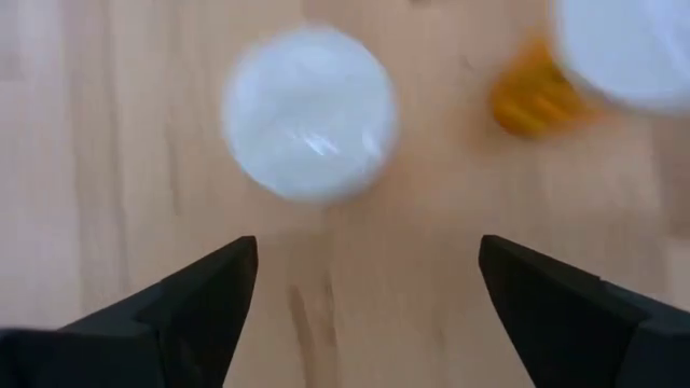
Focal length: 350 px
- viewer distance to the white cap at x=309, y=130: 9.2 cm
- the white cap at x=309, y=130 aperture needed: 4.6 cm
